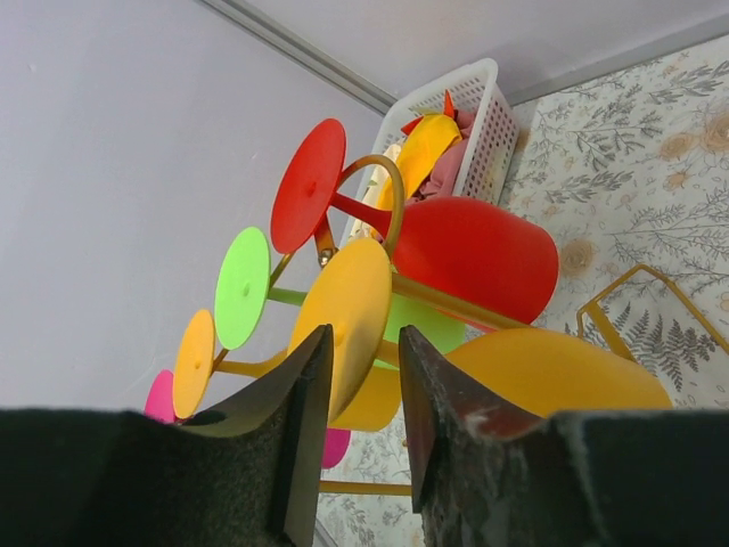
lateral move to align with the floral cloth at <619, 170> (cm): right: 27.0
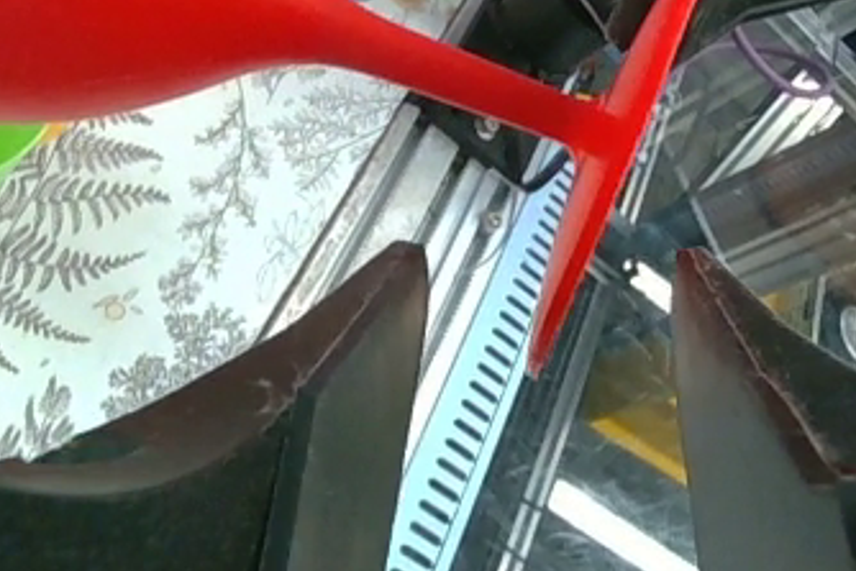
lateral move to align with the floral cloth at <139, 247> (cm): left: 17.5
